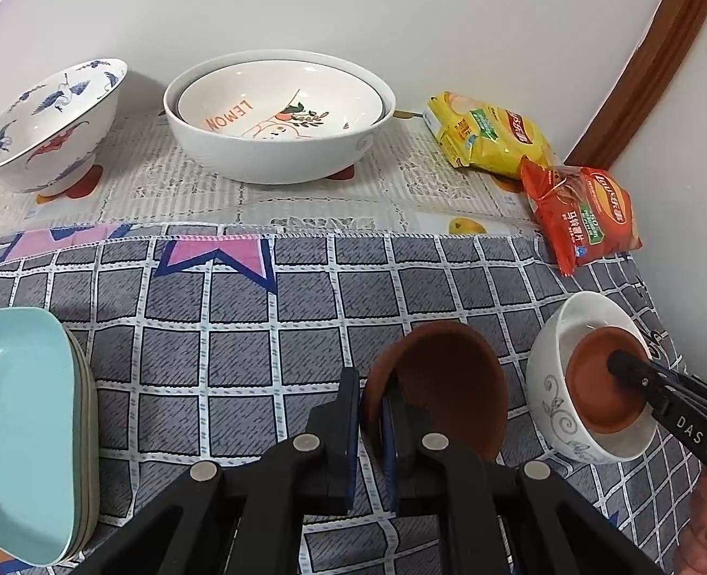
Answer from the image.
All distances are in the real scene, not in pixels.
[request] What is the Euclidean distance between point (446,158) and point (417,161)? Reply in plain English.
[reply] Best guess: 0.047 m.
[request] What's the spatial distance between point (451,374) and point (199,318)? Reply in plain English.
[reply] About 0.146 m, straight-line.
[request] Point (451,374) is how far from the camera? Reply in plain English.
[reply] That's 0.128 m.
[request] At what distance from the camera does point (417,161) appear? Reply in plain English.
[reply] Approximately 0.320 m.
[request] Let me know the depth of point (510,399). Reply in plain English.
[reply] I'd estimate 0.200 m.
[request] Camera distance of point (425,357)? Reply in plain English.
[reply] 0.129 m from the camera.
[request] Estimate the distance between the camera and point (199,318). Reply in plain English.
[reply] Looks like 0.185 m.
[request] Ranking point (556,354) and point (446,158) by distance from the camera, which comes out farther? Reply in plain English.
[reply] point (446,158)
